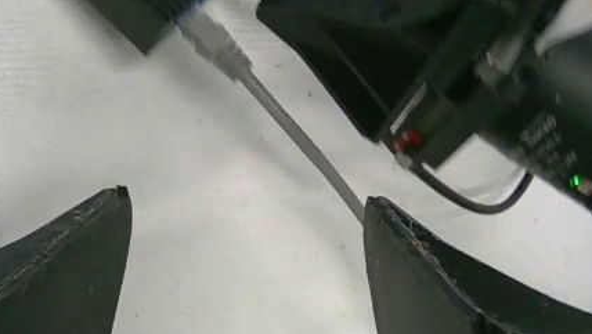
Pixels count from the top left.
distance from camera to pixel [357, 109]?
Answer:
0.254 m.
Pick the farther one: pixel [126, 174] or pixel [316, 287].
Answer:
Pixel [316, 287].
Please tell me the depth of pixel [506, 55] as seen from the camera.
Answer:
0.177 m.
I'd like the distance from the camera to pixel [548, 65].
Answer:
0.194 m.
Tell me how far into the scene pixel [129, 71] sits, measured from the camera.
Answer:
0.266 m.
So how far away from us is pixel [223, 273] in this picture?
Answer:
0.300 m.
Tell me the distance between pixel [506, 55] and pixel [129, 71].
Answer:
0.164 m.
